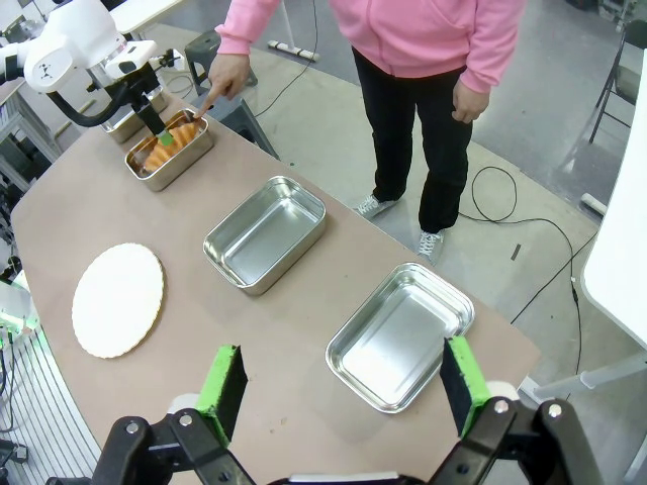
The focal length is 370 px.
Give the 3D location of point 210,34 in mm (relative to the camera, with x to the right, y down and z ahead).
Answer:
(-715, -1354, 1951)

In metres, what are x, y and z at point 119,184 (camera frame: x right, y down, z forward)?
(-0.473, -0.151, 0.746)

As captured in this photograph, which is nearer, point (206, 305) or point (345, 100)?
point (206, 305)

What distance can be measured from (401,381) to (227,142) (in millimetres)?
581

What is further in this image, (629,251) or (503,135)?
(503,135)

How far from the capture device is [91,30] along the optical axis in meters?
0.413

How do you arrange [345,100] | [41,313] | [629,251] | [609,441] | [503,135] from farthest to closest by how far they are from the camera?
[345,100] → [503,135] → [609,441] → [41,313] → [629,251]

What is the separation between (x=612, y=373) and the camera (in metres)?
0.660

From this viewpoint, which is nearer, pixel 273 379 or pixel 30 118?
pixel 273 379

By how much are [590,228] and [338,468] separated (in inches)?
65.57

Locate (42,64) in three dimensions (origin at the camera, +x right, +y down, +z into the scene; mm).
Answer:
(-435, -287, 389)

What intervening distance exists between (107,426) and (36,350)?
0.465 m

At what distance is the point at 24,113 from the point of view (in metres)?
1.673

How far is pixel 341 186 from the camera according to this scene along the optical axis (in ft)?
5.930

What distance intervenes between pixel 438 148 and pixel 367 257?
0.638 m

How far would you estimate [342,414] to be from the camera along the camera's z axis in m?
0.463

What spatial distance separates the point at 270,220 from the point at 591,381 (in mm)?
922

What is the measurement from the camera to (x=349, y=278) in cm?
55.6

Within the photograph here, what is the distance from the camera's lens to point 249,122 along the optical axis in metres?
1.594

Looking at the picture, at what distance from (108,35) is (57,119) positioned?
10.821ft

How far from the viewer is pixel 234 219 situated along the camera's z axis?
58.9cm

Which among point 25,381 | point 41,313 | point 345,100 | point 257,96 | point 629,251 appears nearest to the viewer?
point 629,251

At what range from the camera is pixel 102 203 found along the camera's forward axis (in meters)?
0.730
